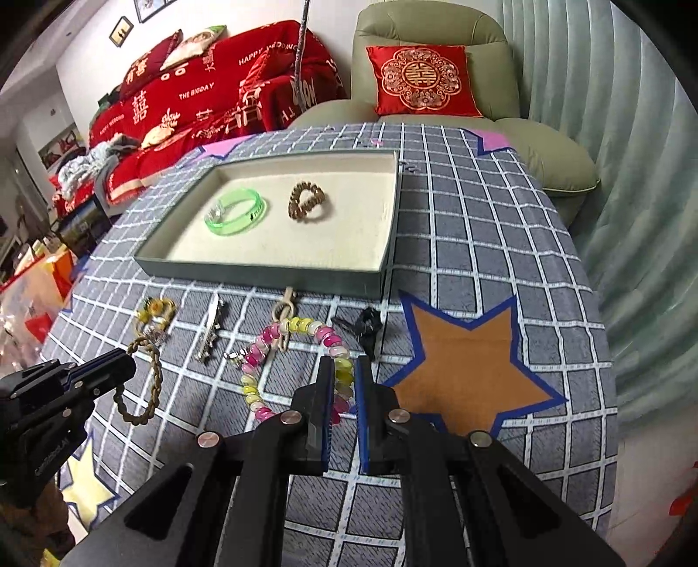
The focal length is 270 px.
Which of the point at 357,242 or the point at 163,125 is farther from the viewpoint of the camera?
the point at 163,125

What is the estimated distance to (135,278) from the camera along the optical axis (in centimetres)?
28.0

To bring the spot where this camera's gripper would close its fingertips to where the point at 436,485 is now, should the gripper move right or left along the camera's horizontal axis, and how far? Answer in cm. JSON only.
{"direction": "right", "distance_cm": 2.0}

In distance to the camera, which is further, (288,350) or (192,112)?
(192,112)

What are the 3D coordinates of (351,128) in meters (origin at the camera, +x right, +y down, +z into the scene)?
(0.019, -0.335, 0.455)

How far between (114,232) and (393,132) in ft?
1.891

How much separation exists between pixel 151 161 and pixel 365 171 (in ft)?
4.591

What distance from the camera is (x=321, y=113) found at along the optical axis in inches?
27.82

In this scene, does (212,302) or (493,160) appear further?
(493,160)

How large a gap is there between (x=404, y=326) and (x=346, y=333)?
0.044m

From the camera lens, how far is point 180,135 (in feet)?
3.450

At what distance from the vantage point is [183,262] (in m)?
0.227

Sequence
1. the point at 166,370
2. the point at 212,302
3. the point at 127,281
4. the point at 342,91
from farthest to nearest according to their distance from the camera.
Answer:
1. the point at 342,91
2. the point at 127,281
3. the point at 212,302
4. the point at 166,370

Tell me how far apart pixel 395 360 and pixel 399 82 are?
1.035 m

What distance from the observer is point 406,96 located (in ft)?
2.498

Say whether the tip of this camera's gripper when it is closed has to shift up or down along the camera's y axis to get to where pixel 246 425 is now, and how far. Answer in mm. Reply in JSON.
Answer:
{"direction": "down", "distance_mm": 54}

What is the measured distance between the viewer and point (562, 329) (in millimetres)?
174

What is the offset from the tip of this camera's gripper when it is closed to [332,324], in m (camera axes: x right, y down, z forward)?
(-0.008, -0.017, 0.077)

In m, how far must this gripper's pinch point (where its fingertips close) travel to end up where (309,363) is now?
0.068

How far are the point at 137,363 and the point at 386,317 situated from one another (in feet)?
0.802

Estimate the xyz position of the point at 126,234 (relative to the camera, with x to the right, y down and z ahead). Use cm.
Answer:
(-38.9, -11.5, 36.1)

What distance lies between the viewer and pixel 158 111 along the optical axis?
124.8cm

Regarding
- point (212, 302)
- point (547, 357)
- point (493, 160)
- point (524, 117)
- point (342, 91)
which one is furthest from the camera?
point (342, 91)

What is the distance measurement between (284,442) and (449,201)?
0.303m

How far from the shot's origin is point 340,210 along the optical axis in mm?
287

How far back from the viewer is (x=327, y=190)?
0.316m

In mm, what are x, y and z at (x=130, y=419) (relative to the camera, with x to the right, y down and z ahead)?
(-144, 82, 126)
